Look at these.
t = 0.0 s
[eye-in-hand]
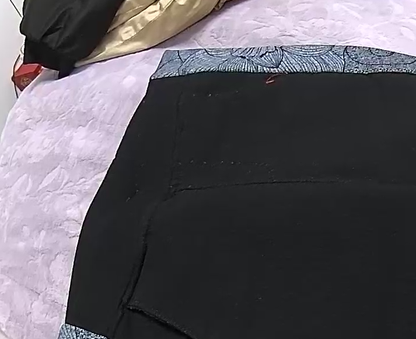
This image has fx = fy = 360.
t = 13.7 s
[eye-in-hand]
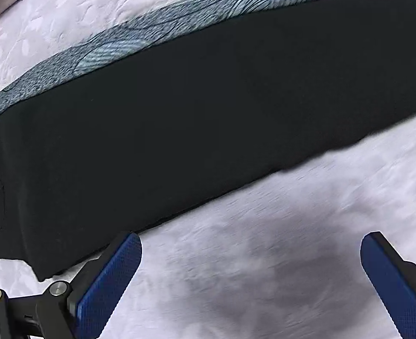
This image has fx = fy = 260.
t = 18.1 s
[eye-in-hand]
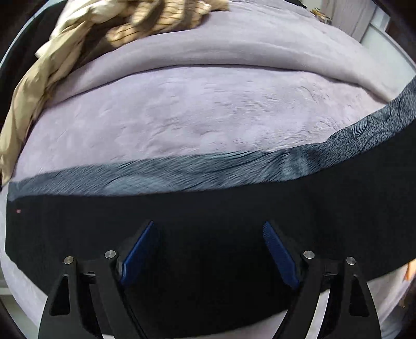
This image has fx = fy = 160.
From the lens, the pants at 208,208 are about 11.1 centimetres away.
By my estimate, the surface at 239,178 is 11.8 centimetres from the camera.
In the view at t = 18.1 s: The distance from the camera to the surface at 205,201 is 11.3 centimetres.
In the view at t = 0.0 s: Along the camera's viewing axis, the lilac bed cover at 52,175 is 37.8 centimetres out.
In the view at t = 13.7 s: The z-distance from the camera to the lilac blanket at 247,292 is 19.2 centimetres.
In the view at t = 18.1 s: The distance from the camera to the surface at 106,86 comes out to 16.0 centimetres.
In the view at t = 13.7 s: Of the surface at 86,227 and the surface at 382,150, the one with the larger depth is the surface at 86,227.
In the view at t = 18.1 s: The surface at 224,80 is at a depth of 14.3 centimetres.
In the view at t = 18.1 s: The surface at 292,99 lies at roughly 13.2 centimetres from the camera.
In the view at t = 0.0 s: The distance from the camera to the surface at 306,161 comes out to 29.2 centimetres.
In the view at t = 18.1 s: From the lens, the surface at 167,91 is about 14.3 centimetres away.
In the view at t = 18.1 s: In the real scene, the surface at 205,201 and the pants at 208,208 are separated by 0.6 centimetres, point to point.
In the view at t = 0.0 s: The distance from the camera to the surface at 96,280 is 28.0 centimetres.
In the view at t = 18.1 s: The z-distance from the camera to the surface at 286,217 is 10.9 centimetres.
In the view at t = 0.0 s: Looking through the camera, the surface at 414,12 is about 40.0 centimetres away.
